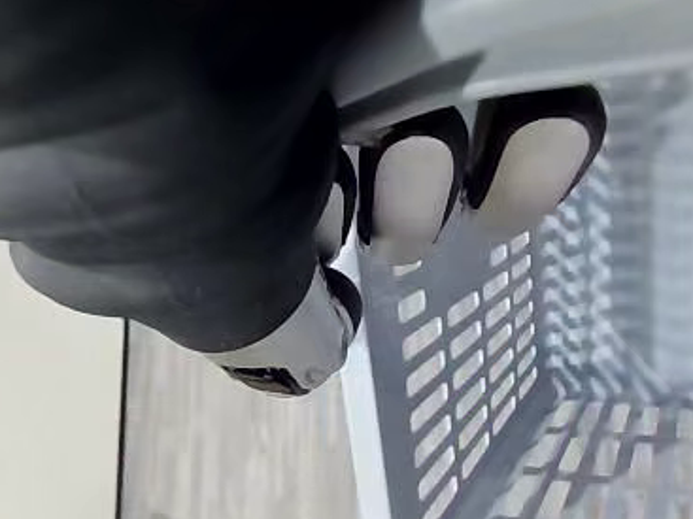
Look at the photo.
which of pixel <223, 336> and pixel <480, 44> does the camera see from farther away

pixel <223, 336>

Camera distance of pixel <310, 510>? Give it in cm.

142.4 cm

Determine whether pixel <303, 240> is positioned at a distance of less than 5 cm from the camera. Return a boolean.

false

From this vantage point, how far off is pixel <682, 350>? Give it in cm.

29.5 cm

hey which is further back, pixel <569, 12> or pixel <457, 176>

pixel <457, 176>

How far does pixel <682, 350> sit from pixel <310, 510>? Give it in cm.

130.6 cm

